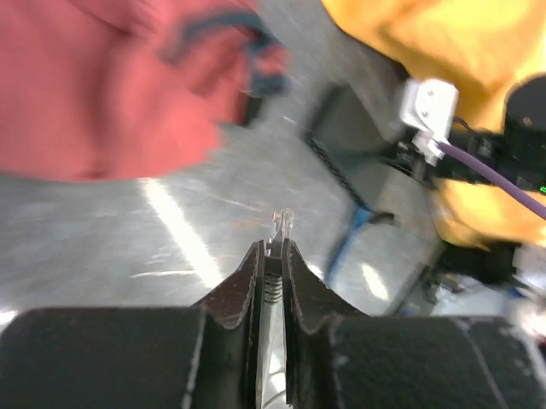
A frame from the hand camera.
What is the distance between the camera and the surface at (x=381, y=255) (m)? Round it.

Approximately 0.55 m

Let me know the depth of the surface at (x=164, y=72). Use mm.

Approximately 279 mm

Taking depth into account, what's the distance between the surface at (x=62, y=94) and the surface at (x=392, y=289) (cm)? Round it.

Approximately 54 cm

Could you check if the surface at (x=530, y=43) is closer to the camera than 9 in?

No

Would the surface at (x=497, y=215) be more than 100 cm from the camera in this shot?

No

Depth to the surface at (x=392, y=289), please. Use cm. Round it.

Approximately 58 cm

